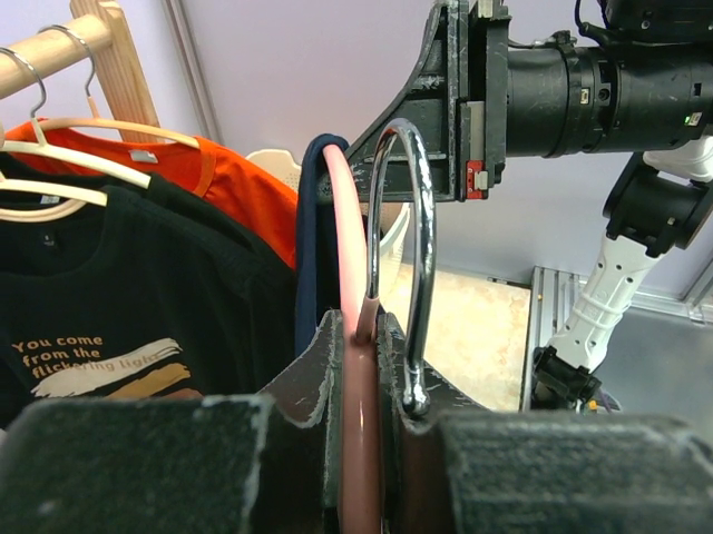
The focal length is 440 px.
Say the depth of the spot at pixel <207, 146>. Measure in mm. 421
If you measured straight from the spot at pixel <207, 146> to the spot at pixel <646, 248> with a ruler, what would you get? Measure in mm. 478
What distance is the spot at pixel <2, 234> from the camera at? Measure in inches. 14.9
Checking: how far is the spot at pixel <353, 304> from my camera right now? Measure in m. 0.141
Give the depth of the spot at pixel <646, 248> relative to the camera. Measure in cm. 47.7
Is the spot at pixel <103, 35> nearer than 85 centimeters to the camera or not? yes
